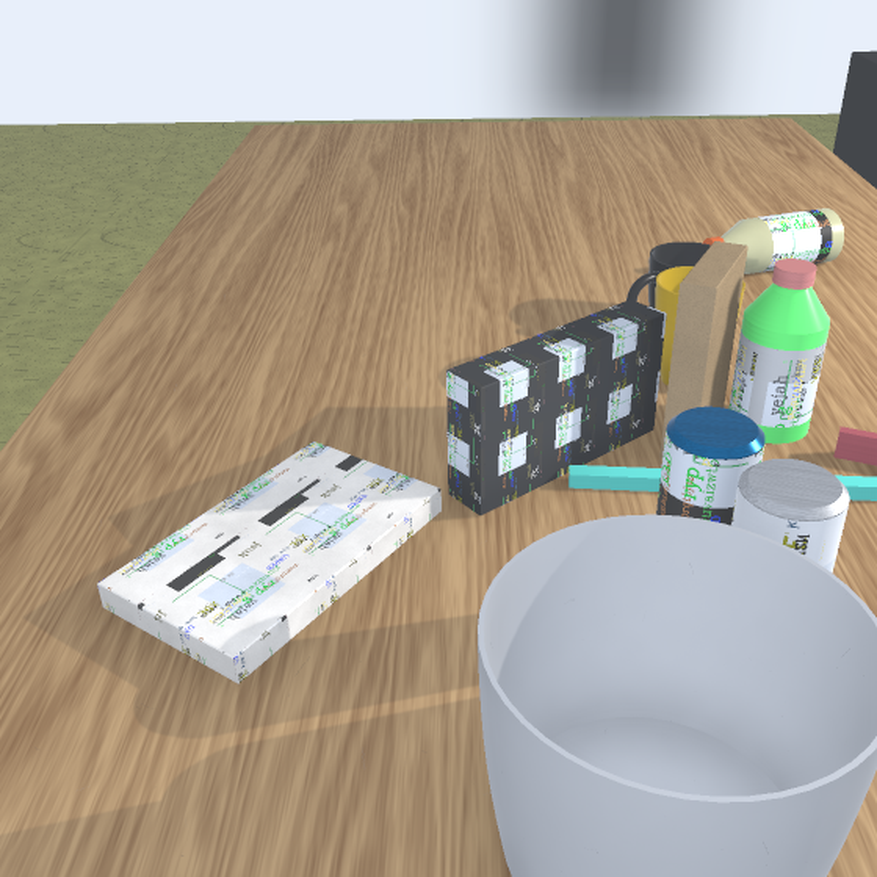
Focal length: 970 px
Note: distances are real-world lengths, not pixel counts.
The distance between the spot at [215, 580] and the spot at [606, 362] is 32 cm.
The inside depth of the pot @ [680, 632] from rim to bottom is 13 cm.
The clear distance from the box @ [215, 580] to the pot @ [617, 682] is 16 cm.
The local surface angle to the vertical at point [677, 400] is 0°.
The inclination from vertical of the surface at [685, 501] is 0°.
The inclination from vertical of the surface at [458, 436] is 0°.
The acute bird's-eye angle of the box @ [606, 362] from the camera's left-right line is 39°.
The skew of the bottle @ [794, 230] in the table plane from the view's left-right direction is 18°.
